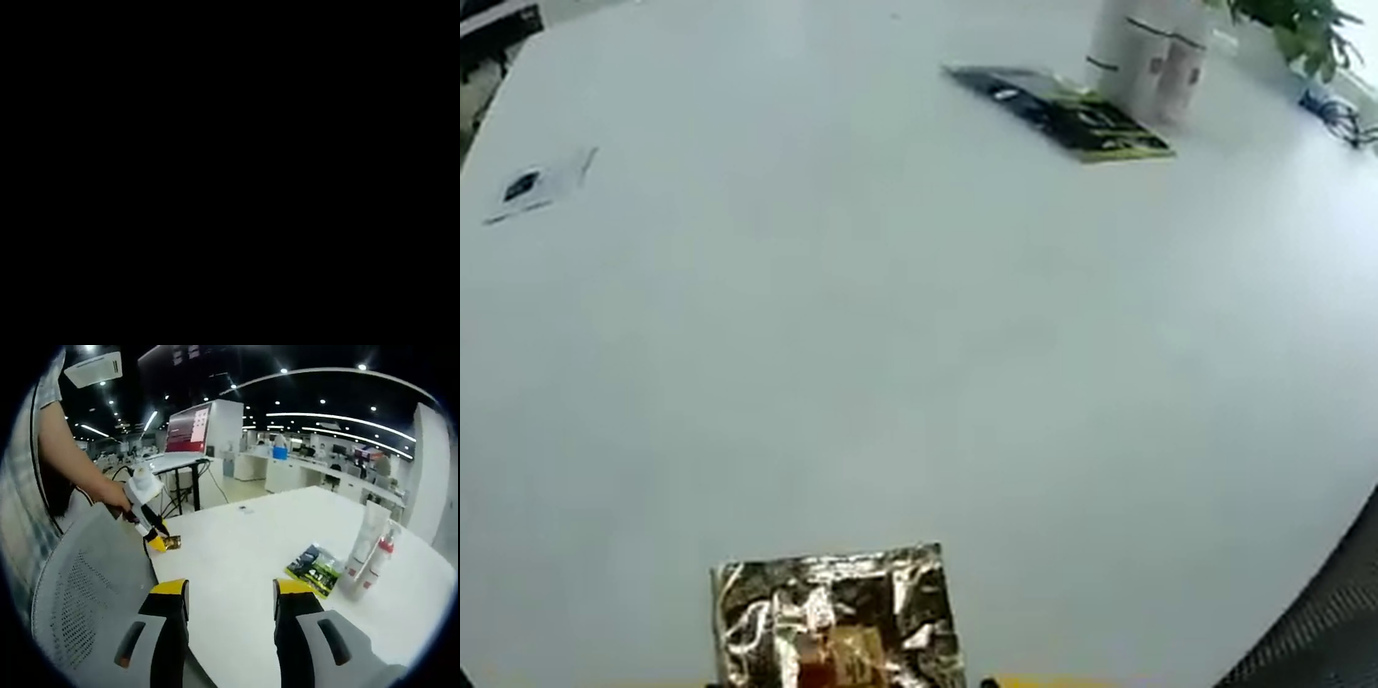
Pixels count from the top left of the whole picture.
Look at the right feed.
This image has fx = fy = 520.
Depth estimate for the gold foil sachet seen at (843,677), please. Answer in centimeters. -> Around 10.3 centimeters
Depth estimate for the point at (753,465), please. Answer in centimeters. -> Around 13.8 centimeters
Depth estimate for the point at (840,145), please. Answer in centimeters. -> Around 26.6 centimeters
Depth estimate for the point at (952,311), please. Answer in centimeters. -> Around 18.9 centimeters
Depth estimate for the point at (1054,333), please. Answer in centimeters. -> Around 18.9 centimeters
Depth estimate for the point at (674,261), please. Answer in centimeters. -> Around 19.2 centimeters
